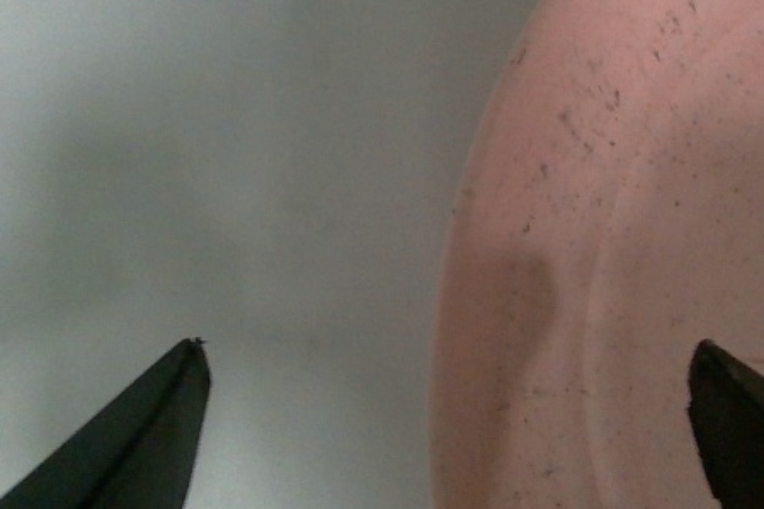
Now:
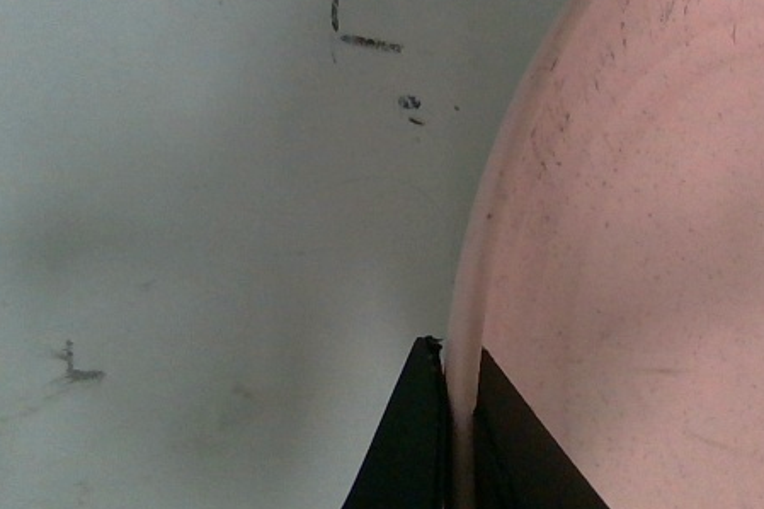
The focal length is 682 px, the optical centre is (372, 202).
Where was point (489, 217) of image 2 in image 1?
moved
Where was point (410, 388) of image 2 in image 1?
on the gripper
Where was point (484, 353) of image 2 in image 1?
on the gripper
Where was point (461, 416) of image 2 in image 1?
on the gripper
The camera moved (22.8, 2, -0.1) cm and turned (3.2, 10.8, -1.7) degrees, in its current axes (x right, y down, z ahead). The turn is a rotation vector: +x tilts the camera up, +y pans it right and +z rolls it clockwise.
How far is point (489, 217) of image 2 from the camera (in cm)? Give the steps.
Same point in image 1: it moved, so can't triangulate
Estimated depth: about 9.6 cm
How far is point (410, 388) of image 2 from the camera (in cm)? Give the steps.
Same point in image 1: it moves with the camera, so can't triangulate
Estimated depth: about 8.5 cm
